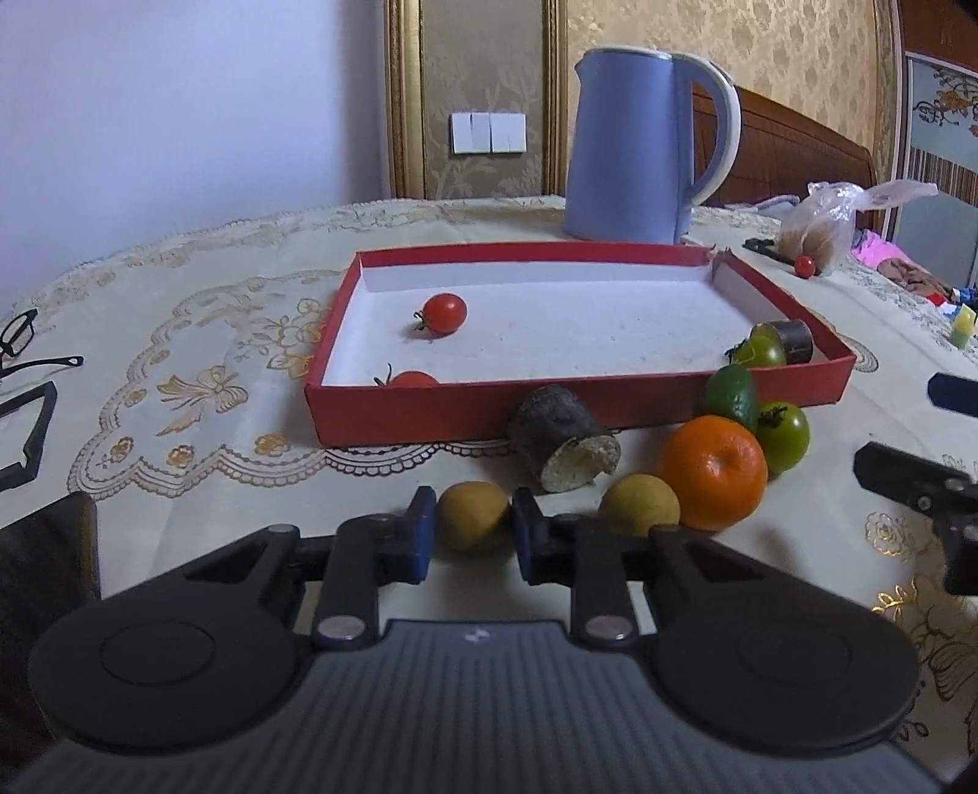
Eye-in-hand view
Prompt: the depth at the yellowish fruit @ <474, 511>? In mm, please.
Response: Roughly 141 mm from the viewpoint.

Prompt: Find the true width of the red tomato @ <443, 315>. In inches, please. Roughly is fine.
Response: 1 in or so.

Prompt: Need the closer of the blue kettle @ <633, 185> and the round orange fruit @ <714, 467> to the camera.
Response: The round orange fruit is nearer the lens.

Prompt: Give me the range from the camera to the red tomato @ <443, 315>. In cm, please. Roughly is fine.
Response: About 27 cm.

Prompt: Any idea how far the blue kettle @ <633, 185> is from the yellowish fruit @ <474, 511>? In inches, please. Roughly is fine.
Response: Roughly 16 in in a straight line.

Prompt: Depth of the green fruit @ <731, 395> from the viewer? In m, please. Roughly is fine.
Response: Estimated at 0.17 m.

